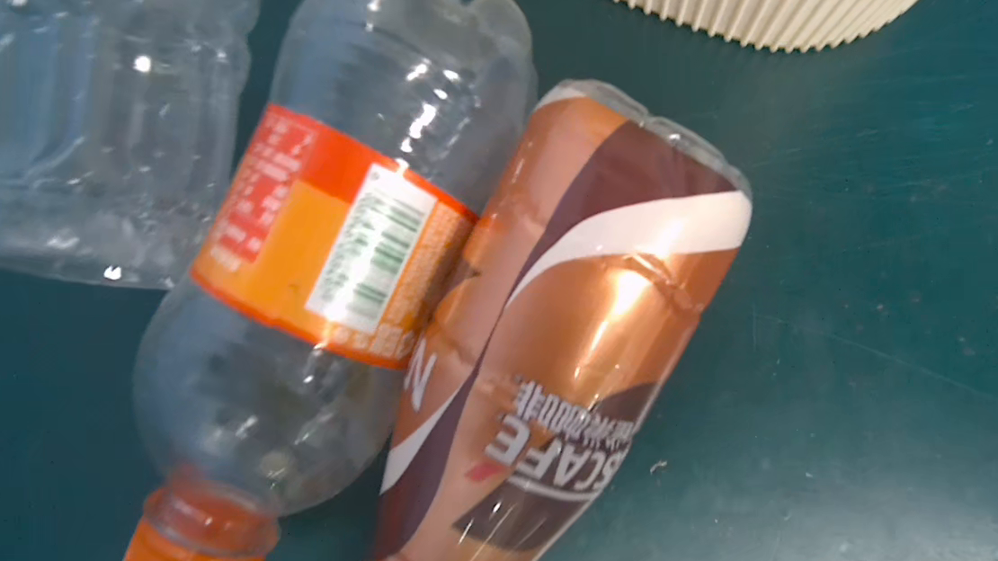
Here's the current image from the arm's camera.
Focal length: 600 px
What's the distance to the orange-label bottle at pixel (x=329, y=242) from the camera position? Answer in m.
0.127 m
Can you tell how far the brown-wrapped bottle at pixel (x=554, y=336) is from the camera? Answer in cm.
12.1 cm
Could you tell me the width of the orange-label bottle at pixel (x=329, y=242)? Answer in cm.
4.7 cm
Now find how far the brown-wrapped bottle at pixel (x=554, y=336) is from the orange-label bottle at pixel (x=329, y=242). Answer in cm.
5.1 cm
